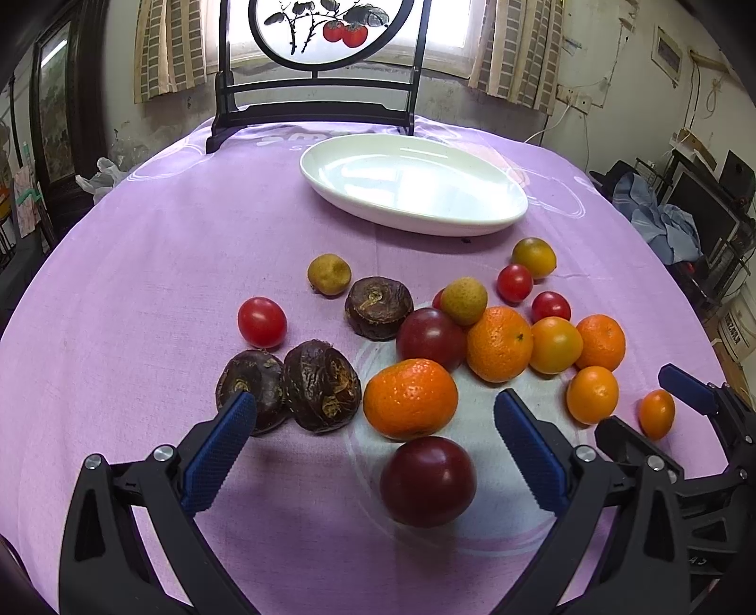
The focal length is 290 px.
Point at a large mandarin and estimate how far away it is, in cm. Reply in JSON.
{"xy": [410, 398], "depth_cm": 11.5}
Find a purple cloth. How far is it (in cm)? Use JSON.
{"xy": [141, 265], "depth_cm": 19.3}
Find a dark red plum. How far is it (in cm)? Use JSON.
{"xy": [427, 480], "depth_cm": 9.3}
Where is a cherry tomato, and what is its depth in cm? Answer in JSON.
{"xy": [261, 321], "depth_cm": 15.1}
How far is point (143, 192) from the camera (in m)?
0.27
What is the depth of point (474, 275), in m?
0.23
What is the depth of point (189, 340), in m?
0.16
